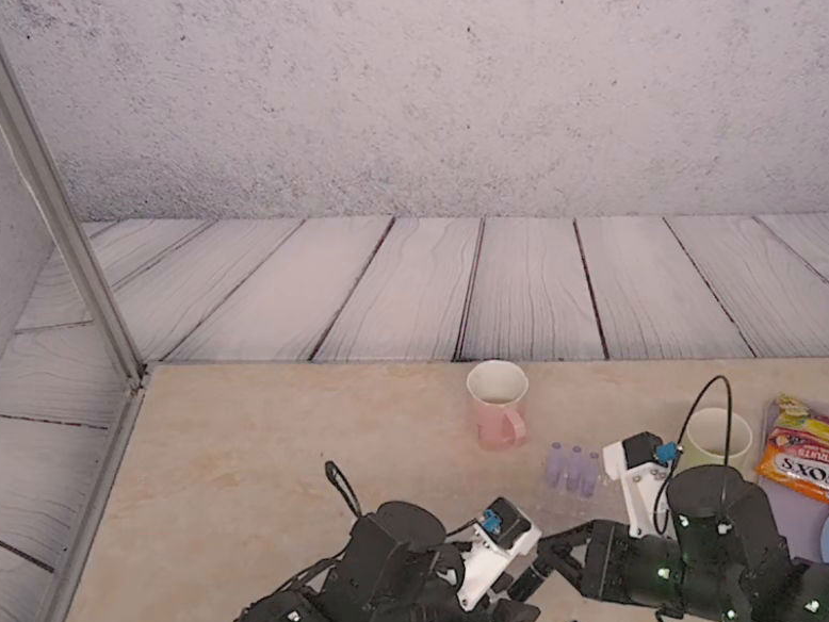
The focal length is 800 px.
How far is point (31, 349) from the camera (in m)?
1.011
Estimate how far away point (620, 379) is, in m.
1.227
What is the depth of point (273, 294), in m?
1.177
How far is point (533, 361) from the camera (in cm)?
126.6
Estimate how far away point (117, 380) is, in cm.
125.5
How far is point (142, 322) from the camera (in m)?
1.211
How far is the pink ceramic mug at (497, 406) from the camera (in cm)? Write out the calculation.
Edges: (497, 359), (497, 453)
Real span ≈ 12.7 cm
Apparent span = 453 - 359 = 94 px
Depth = focal length × real span / apparent span = 800 × 12.7 / 94 = 108.1 cm
